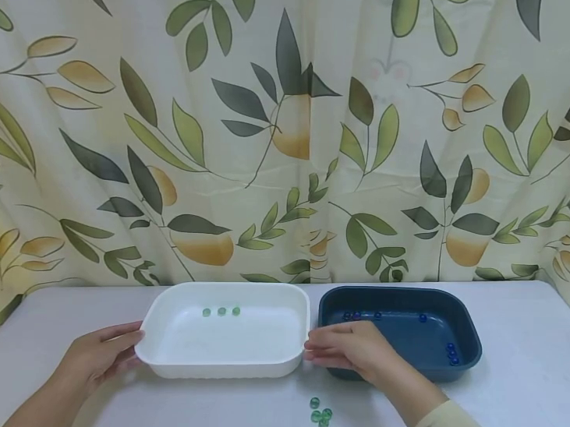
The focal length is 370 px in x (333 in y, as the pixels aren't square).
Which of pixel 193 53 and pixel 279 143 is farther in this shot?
pixel 279 143

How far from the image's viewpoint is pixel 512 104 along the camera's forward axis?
50.8cm

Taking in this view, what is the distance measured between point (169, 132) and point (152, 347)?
0.340 meters

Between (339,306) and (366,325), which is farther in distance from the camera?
(339,306)

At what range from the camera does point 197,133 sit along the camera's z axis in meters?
0.523

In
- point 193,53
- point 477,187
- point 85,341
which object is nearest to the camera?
point 193,53

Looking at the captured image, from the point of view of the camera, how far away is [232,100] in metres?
0.500

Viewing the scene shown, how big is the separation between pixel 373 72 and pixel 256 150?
0.671 feet

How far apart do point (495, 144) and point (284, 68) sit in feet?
1.126

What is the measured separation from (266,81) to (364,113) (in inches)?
5.70

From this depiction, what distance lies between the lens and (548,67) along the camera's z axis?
1.537ft

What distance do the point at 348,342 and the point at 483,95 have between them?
0.423 meters

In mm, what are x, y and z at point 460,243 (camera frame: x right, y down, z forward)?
(327, 63, 658)

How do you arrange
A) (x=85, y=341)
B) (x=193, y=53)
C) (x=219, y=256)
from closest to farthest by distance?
(x=193, y=53) < (x=85, y=341) < (x=219, y=256)

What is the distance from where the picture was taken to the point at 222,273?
720mm

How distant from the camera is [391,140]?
540 millimetres

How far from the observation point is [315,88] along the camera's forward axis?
18.99 inches

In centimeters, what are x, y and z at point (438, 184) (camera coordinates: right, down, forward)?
(24.2, -5.1, 56.2)

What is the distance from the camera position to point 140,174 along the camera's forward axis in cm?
60.0

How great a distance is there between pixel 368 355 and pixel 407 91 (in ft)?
1.250

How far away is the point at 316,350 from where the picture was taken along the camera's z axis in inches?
19.34

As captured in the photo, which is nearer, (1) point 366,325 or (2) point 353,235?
(1) point 366,325

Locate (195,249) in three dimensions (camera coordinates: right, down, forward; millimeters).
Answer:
(-151, 69, 677)
